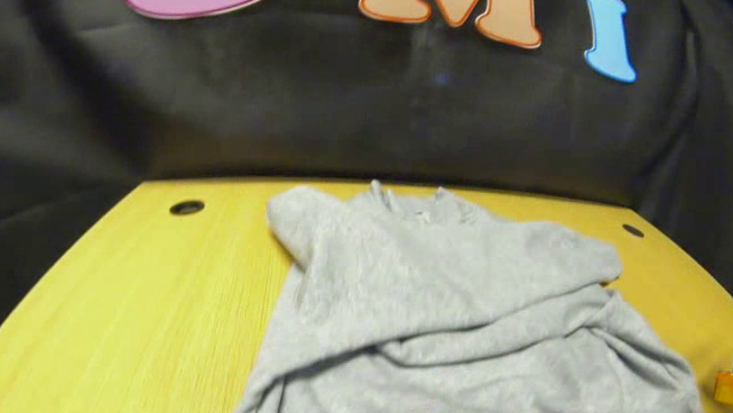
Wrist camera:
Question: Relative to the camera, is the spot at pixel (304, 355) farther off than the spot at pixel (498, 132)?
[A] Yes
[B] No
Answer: [B] No

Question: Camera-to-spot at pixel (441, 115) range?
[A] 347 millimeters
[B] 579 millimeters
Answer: [B] 579 millimeters

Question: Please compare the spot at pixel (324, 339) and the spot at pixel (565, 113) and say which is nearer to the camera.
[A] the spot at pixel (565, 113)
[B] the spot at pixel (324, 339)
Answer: [B] the spot at pixel (324, 339)

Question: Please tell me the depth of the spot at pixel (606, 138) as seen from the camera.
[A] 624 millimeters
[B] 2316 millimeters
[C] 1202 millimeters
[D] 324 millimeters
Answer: [A] 624 millimeters

